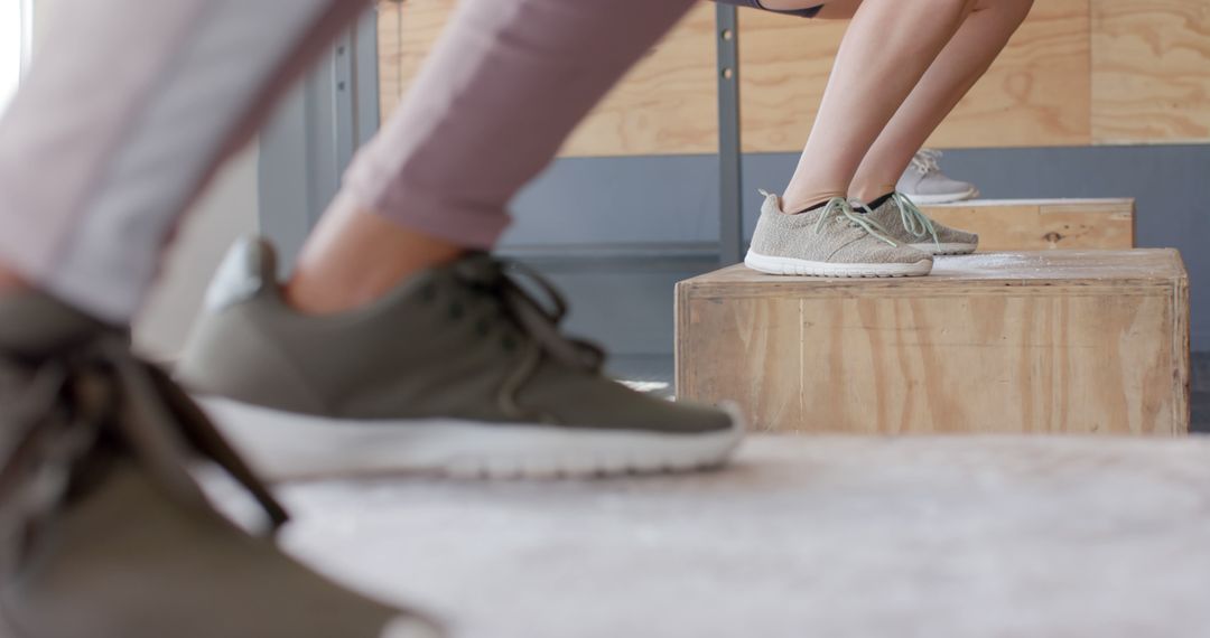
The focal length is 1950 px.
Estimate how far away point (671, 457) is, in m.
1.766
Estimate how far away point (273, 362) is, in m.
1.706
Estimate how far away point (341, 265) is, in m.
1.699
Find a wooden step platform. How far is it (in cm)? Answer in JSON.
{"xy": [946, 345], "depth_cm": 263.7}
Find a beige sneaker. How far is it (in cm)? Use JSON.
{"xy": [829, 244], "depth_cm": 280.6}
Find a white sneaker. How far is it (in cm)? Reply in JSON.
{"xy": [933, 181], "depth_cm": 415.3}
